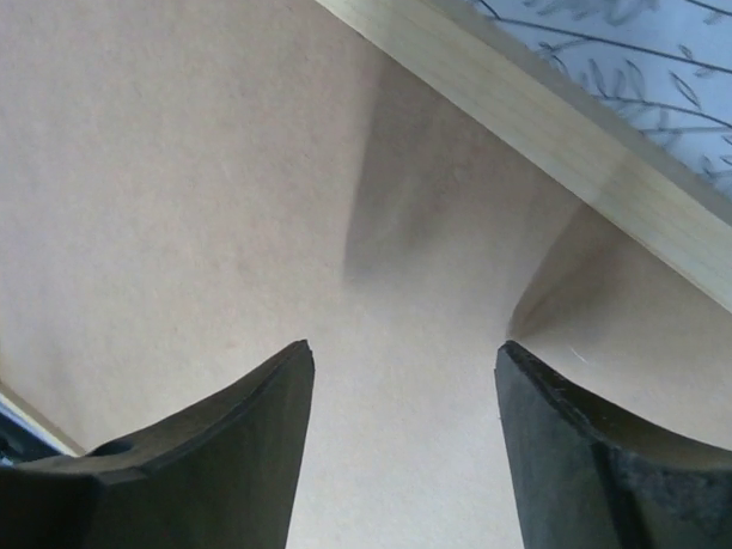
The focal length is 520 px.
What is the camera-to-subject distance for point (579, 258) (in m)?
0.133

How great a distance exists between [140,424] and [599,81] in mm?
304

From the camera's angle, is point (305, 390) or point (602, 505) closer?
point (602, 505)

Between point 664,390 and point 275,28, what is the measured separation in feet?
0.484

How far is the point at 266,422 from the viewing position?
0.100 metres

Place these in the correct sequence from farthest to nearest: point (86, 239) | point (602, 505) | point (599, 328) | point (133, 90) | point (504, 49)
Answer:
point (86, 239) > point (133, 90) > point (599, 328) > point (504, 49) > point (602, 505)

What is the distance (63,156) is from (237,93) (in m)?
0.101

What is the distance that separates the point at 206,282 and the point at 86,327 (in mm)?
114

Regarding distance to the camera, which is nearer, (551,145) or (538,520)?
(538,520)

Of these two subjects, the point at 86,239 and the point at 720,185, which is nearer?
the point at 720,185

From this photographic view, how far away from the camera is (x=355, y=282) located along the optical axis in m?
0.174

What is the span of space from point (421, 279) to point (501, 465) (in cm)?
8.1

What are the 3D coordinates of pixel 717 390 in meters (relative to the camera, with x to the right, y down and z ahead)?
(0.097, 0.032, 0.134)

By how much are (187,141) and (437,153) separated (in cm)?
8.9

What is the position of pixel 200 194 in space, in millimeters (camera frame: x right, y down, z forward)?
(-58, -28, 188)

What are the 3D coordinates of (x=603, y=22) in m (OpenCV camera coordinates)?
(0.052, -0.055, 0.109)

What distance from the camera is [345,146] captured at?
14.9 cm

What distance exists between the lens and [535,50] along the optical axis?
0.119 meters

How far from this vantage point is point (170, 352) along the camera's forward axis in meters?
0.255

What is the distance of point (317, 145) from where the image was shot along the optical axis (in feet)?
0.502

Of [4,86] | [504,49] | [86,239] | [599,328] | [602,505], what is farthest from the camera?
[86,239]

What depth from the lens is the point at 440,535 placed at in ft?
0.740

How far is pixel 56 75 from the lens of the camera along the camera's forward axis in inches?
7.57
